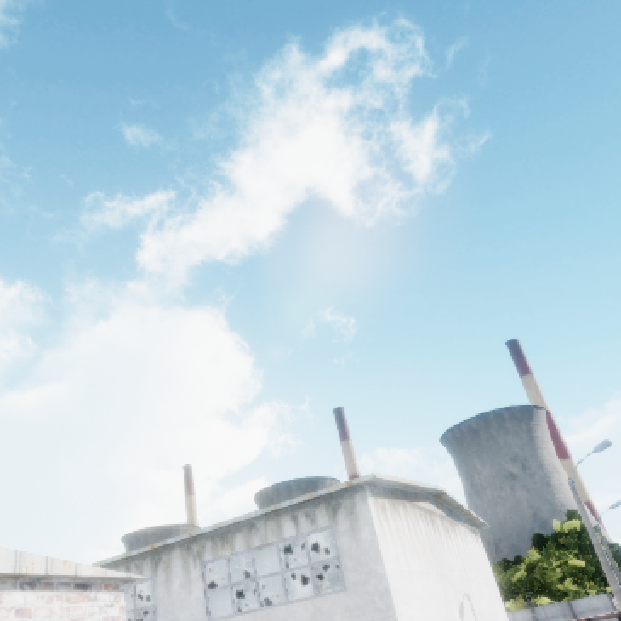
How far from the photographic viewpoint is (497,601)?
27.3 metres

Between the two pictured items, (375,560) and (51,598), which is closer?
(51,598)

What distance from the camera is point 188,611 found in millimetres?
18477

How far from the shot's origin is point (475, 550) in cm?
2772

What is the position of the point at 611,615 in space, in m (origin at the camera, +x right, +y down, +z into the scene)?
(5.10, 5.31, 9.18)

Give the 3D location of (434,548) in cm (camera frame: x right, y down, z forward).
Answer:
(497, 991, 2153)

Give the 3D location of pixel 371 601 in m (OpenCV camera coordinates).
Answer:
(1.84, 9.06, 15.85)

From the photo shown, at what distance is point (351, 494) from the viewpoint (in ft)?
57.8

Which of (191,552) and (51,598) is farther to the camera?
(191,552)

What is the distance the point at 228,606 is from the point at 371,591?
77.4ft

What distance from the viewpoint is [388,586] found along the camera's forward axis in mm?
15821

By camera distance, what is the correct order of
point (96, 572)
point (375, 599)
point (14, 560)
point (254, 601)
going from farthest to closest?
1. point (254, 601)
2. point (375, 599)
3. point (96, 572)
4. point (14, 560)

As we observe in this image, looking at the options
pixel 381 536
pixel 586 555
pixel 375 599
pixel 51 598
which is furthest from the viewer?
pixel 586 555

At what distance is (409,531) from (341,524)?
12.1 ft

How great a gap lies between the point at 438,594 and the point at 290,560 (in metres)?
13.4

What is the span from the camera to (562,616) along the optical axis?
40.4m

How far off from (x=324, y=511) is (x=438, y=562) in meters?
6.62

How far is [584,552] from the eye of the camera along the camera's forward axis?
45.6 meters

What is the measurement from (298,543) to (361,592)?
12.9m

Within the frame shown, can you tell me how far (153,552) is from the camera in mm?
20272

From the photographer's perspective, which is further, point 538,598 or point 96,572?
point 538,598

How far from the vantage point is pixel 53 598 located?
24.4 feet

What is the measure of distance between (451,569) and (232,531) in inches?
389
